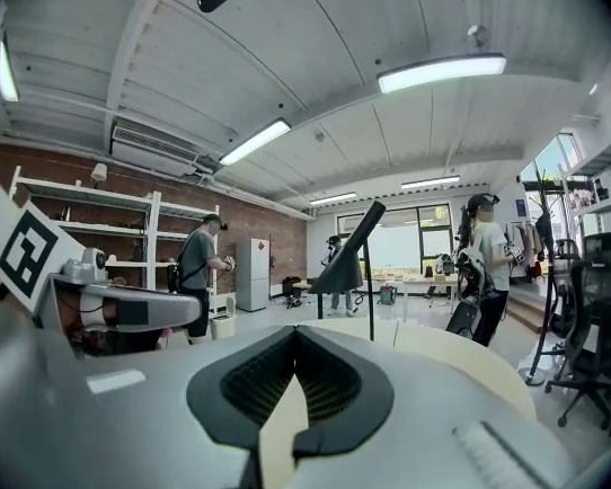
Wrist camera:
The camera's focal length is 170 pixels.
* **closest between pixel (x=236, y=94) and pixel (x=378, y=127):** Pixel (x=236, y=94).
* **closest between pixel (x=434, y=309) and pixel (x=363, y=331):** Pixel (x=363, y=331).
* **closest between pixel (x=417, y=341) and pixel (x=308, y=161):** Pixel (x=417, y=341).
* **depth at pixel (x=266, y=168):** 2.88m.
